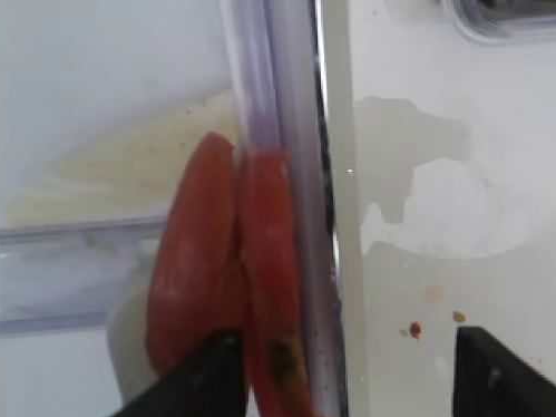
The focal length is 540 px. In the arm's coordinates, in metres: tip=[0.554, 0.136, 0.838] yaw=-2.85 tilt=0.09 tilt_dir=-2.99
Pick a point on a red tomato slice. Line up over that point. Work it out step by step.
Red tomato slice: pixel (197, 290)
Spot straight below the gripper: (332, 263)
Gap right in the picture ≈ -0.032 m
Gap up in the picture ≈ 0.018 m (measured in the arm's xy plane; from this camera angle, the point appears below the landing spot)
Picture right, in the arm's axes = (cos(yaw), sin(yaw)) = (cos(-2.85), sin(-2.85)) = (-0.958, -0.287)
Picture up, in the arm's axes = (-sin(yaw), cos(yaw)) = (0.287, -0.958)
Move = gap right × picture right + gap up × picture up = -0.032 × (-0.958, -0.287) + 0.018 × (0.287, -0.958) = (0.036, -0.008) m
Target = tip + move = (0.554, 0.136) + (0.036, -0.008) = (0.590, 0.128) m
Distance to move = √(0.036² + (-0.008)²) = 0.037 m
Lined up to begin with (within 0.02 m)? 0.037 ≥ 0.02, so no
